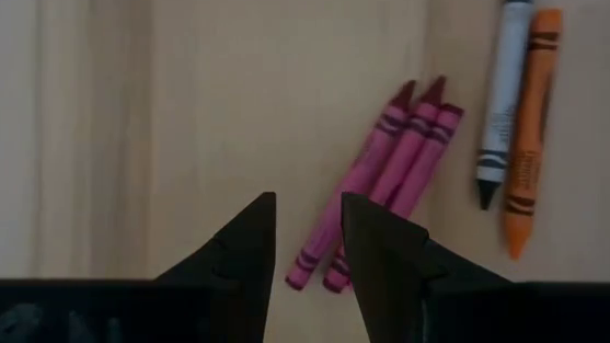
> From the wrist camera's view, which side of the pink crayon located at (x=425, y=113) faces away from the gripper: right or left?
Right
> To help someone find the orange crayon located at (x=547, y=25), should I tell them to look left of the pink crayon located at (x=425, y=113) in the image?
No
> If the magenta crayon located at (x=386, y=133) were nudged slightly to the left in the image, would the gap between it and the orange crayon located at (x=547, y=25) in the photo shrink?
No
